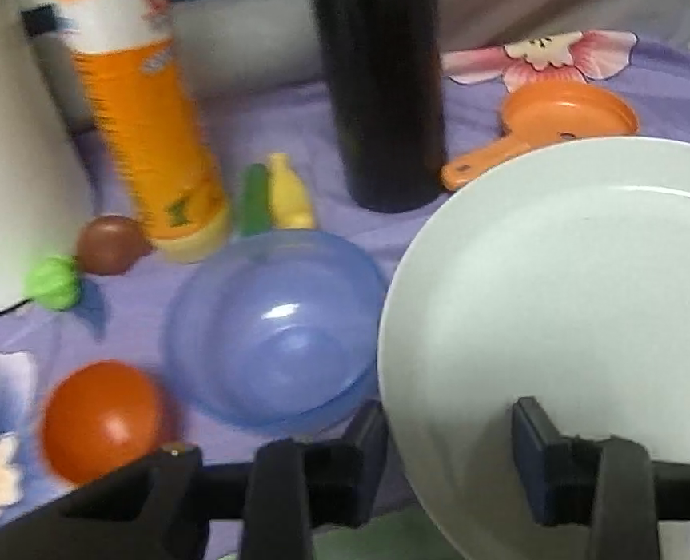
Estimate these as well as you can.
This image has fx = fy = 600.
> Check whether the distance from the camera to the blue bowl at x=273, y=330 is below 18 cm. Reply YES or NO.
NO
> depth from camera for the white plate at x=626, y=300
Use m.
~0.185 m
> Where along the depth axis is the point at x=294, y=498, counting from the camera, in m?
~0.084 m
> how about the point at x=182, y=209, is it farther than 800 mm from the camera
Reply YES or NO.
NO
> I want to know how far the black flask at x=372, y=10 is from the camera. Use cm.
~26.4 cm
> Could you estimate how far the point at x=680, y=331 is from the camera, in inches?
~6.9 in
